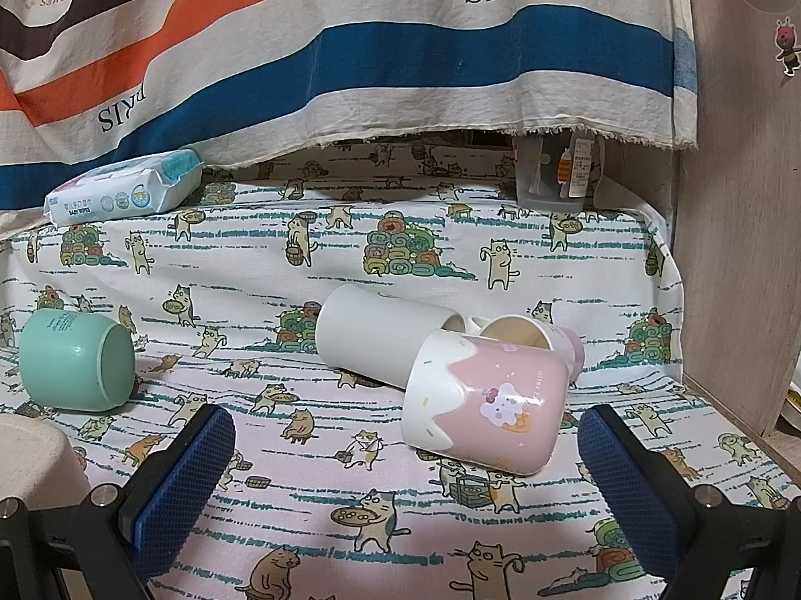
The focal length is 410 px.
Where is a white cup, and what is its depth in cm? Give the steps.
Location: (372, 336)
Edge pixels: (376, 379), (397, 298)
Apparent span = sqrt((397 - 376)**2 + (379 - 298)**2) = 84 px
Physical span ~ 7.3 cm
Distance = focal length * physical span / apparent span = 410 * 7.3 / 84 = 35.6 cm
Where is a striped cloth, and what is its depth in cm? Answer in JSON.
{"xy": [245, 0], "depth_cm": 35.1}
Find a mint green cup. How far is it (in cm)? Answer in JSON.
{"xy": [78, 360], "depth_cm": 24.5}
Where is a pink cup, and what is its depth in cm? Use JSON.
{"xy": [484, 402], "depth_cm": 22.6}
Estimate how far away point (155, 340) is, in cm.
42.7
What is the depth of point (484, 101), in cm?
38.9
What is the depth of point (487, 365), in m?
0.24
